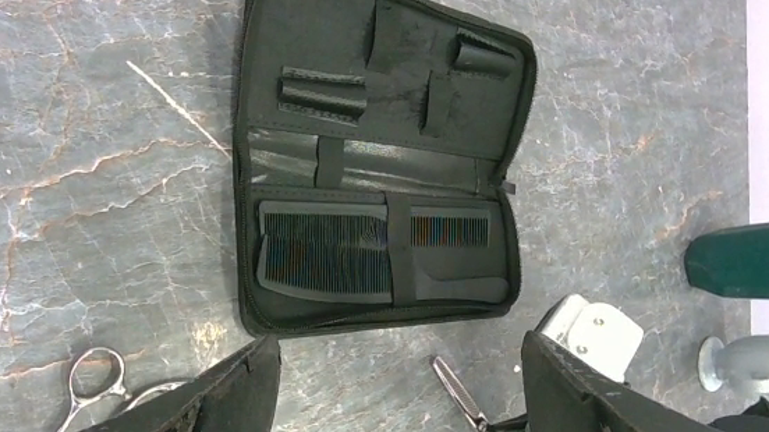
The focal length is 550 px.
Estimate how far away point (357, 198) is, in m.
0.351
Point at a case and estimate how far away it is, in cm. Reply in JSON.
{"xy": [372, 70], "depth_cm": 33.7}
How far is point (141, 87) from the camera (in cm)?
28.1
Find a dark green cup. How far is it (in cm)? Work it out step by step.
Pixel: (752, 258)
Endpoints: (753, 225), (753, 298)
Size in pixels = 298 − 225 = 73 px
Real size ≈ 7.7 cm
Depth = focal length × real size ÷ size in pixels = 550 × 7.7 ÷ 73 = 58.0 cm
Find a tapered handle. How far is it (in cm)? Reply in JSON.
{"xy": [461, 287], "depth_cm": 39.8}
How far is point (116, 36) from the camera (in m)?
0.274
